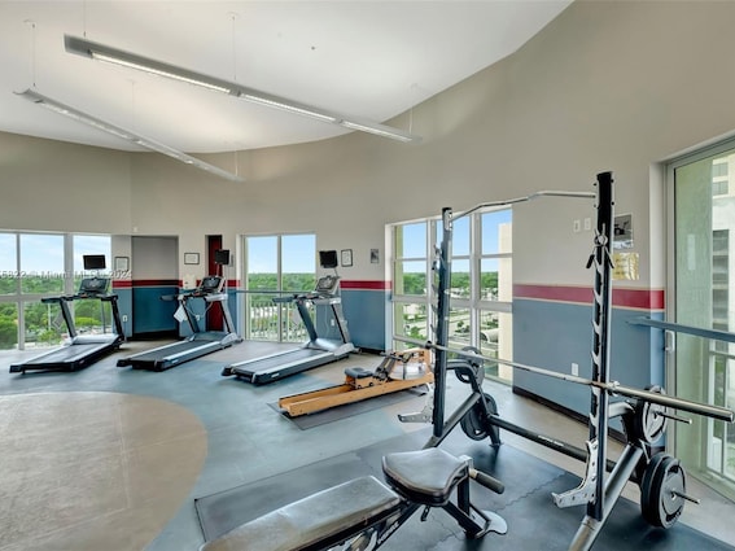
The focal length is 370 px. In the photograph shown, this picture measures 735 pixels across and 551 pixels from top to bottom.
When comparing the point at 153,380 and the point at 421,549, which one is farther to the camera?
the point at 153,380

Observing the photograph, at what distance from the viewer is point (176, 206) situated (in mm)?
8634

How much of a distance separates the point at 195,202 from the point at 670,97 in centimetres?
864

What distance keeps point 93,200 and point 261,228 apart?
3.60 metres

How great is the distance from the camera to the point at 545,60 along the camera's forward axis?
3.99 metres

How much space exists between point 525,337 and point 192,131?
6.97 metres

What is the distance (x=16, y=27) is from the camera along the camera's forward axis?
4.26 m

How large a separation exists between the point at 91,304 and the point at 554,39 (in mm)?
10068

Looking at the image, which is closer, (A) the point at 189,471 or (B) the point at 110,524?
(B) the point at 110,524

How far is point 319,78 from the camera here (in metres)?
5.17

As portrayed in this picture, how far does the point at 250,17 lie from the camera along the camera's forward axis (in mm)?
3948

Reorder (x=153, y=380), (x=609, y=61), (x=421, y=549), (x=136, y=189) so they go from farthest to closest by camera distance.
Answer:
(x=136, y=189) > (x=153, y=380) > (x=609, y=61) > (x=421, y=549)

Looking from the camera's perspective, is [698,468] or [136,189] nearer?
[698,468]

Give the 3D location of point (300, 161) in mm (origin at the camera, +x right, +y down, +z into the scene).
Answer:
(-1409, -2405, 7789)

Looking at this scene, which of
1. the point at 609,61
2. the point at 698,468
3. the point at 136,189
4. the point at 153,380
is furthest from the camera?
the point at 136,189

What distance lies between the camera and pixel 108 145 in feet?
26.8

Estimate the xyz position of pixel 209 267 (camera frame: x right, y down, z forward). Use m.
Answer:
(-3.78, -0.19, 8.96)

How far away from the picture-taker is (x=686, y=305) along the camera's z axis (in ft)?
9.52

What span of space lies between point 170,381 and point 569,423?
17.4 ft

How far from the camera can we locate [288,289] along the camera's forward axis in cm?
838

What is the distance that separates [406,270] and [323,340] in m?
2.04

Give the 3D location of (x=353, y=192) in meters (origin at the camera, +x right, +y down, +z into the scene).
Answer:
(-0.27, -1.60, 7.07)

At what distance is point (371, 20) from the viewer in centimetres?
397
